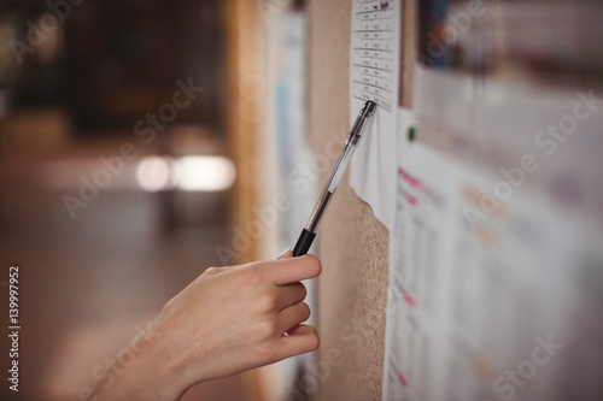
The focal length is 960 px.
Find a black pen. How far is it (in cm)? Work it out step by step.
Position in the image: (334, 178)
Endpoints: (297, 255), (372, 101)
Size in pixels = √((372 − 297)² + (255 − 101)²) = 171 px
Real size ≈ 11.0 cm
Distance = focal length × real size / size in pixels = 960 × 11.0 / 171 = 61.8 cm
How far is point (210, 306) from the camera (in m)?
0.611
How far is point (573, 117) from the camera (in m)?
0.395
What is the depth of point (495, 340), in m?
0.441
